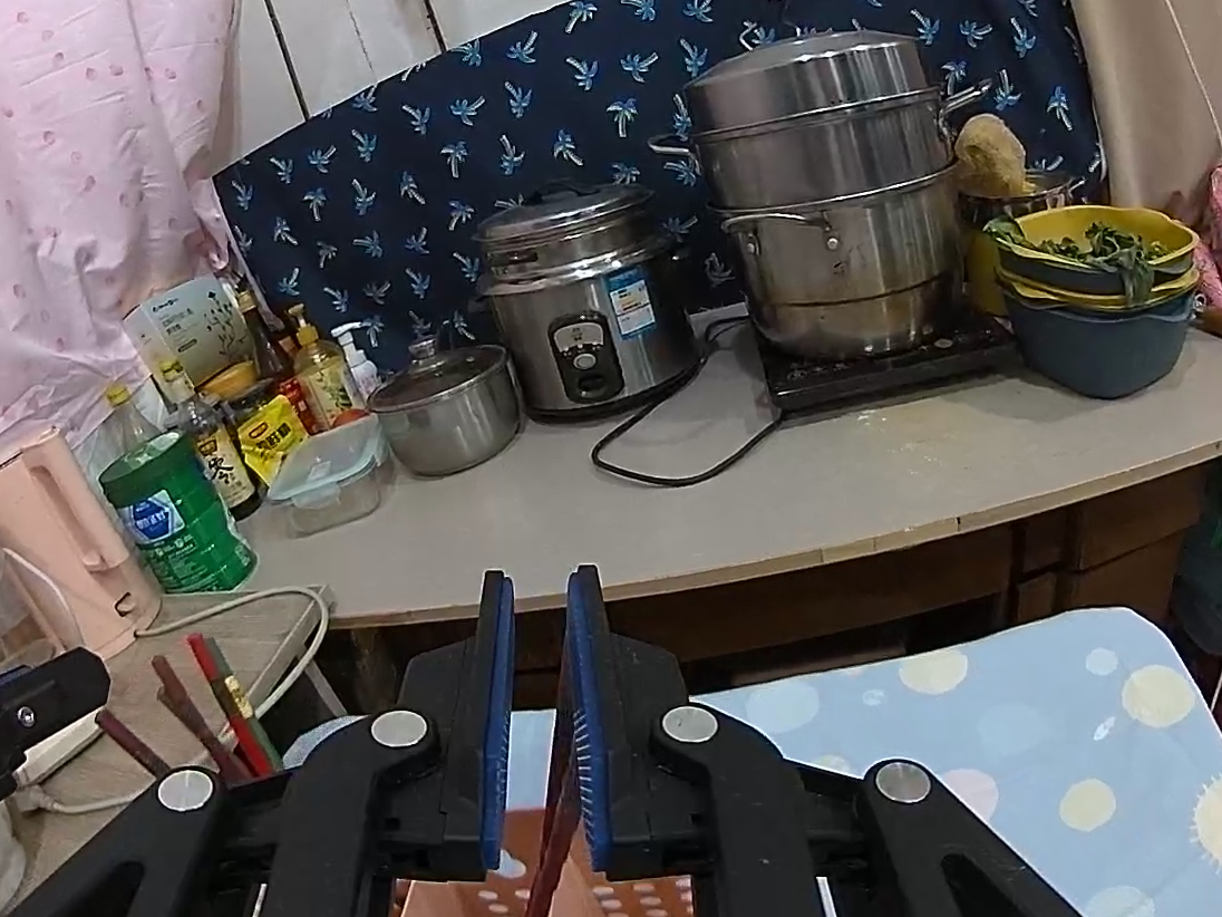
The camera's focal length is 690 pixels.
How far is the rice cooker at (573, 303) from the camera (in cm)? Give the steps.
Actual span ≈ 23.0 cm
Endpoints: (495, 321), (679, 280)
Span in pixels = sqrt((679 - 495)^2 + (321 - 280)^2) = 189 px
Distance from the camera = focal length * actual span / span in pixels = 690 * 23.0 / 189 = 84.0 cm
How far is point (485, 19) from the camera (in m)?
1.000
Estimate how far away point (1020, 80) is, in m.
0.697
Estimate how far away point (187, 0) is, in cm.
92.2
